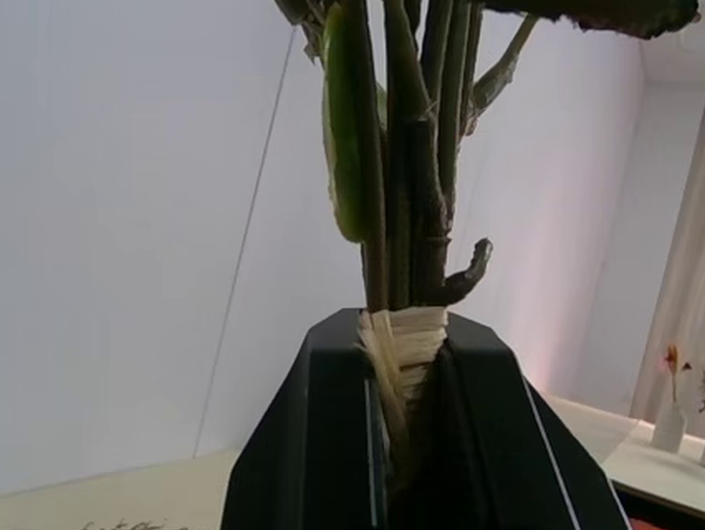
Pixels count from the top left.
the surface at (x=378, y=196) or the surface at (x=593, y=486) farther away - The surface at (x=378, y=196)
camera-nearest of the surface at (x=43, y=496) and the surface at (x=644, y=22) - The surface at (x=644, y=22)
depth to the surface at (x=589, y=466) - 0.064m
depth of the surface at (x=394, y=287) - 0.085m
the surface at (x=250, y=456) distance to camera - 0.065m
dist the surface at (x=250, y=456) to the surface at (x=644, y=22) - 0.063m
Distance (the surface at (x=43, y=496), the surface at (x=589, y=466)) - 0.594m
